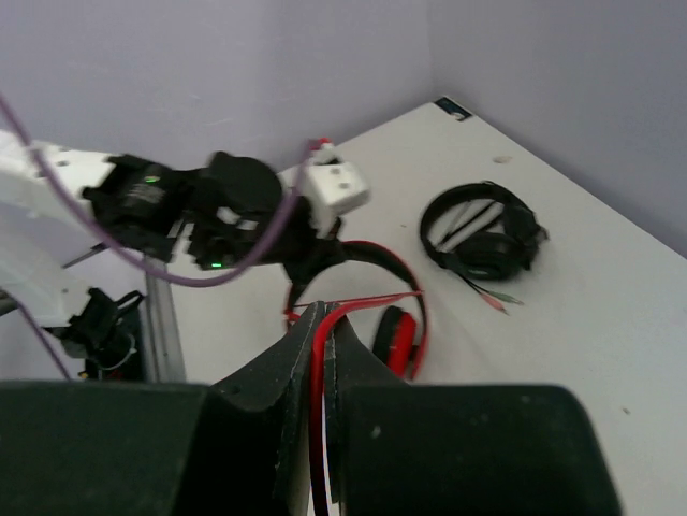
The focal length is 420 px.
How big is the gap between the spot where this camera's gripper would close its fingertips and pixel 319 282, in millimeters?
545

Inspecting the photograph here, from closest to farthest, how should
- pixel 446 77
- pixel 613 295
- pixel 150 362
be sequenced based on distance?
pixel 613 295 < pixel 150 362 < pixel 446 77

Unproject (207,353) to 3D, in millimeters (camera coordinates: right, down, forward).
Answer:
(-213, 139, 655)

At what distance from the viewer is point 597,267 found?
59.1 centimetres

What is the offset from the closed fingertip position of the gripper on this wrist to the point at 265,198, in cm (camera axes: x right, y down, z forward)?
(-5.8, -7.1, 19.9)

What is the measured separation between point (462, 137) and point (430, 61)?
0.653 feet

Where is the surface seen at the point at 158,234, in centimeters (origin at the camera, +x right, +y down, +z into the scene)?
(-15.8, -2.5, 35.7)

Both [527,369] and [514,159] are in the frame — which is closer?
[527,369]

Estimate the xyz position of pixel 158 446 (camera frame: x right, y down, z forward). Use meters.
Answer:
(-0.014, 0.014, 0.031)

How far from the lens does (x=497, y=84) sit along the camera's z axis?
788 mm

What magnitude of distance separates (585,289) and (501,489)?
632 millimetres

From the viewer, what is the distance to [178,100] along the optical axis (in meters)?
0.76

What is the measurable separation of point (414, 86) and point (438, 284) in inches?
20.51

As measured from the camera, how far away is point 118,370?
65.8 cm

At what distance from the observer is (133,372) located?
654 millimetres

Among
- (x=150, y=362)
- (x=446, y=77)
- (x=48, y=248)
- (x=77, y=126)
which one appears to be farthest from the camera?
(x=446, y=77)

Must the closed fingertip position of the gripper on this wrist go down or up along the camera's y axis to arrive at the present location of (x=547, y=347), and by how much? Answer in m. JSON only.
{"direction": "down", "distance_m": 0.090}

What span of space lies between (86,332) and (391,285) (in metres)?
0.44

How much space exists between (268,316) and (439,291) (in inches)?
10.61

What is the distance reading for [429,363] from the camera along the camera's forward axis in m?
0.56

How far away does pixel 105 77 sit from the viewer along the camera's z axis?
2.270 ft

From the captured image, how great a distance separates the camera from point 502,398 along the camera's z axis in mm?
34

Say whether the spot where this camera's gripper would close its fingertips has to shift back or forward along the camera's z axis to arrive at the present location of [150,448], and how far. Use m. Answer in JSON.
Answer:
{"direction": "back", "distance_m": 0.118}

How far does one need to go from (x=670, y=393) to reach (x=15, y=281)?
2.531 ft

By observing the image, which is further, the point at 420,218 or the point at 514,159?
the point at 514,159

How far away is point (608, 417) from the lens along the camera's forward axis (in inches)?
18.46

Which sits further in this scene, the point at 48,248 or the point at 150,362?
the point at 48,248
